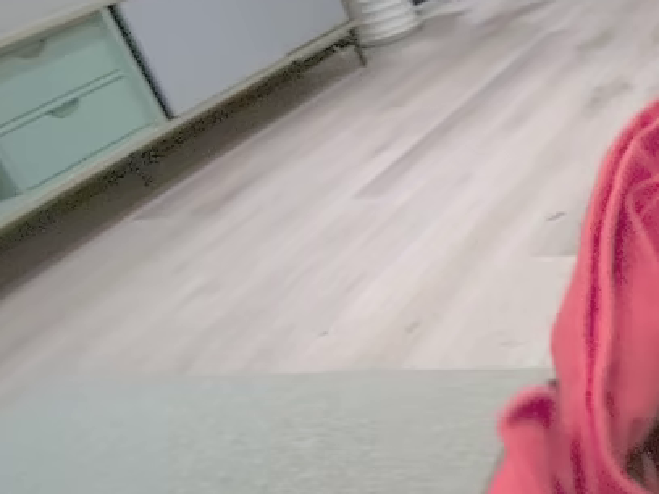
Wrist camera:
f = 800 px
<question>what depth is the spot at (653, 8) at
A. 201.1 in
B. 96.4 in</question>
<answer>B</answer>
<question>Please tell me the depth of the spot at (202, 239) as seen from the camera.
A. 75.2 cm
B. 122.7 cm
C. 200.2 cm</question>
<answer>C</answer>
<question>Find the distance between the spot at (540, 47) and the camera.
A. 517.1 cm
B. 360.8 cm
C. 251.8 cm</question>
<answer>C</answer>
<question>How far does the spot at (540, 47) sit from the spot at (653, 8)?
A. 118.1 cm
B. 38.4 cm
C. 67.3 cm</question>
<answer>B</answer>
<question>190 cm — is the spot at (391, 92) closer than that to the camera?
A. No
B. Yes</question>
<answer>A</answer>
